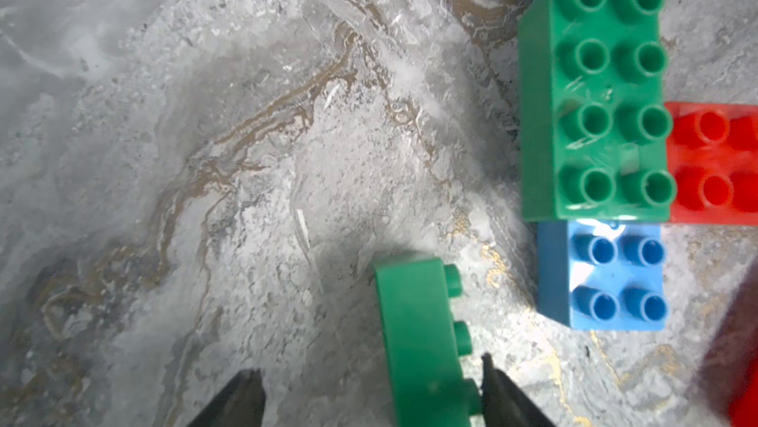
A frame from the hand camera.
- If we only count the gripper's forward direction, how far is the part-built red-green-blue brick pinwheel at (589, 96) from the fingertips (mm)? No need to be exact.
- approximately 36 millimeters
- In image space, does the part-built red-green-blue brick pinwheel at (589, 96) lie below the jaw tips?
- no
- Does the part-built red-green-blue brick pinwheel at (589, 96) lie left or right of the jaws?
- right
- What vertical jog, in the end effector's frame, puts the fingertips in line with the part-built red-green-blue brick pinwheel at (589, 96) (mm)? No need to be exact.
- 72 millimeters up
